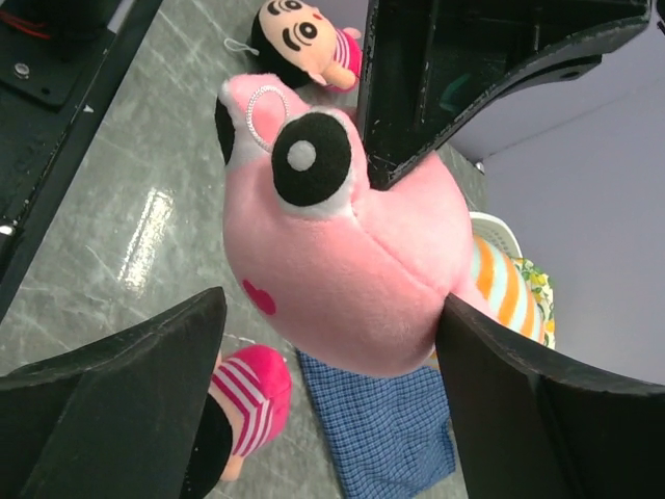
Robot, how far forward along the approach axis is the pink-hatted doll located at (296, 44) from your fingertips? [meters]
0.417 meters
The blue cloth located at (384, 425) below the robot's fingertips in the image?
yes
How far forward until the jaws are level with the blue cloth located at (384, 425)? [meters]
0.066 meters
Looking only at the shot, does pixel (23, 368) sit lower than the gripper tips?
yes
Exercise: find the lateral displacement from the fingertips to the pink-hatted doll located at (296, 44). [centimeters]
left 5.1 centimeters
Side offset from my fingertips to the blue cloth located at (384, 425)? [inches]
right 2.3 inches
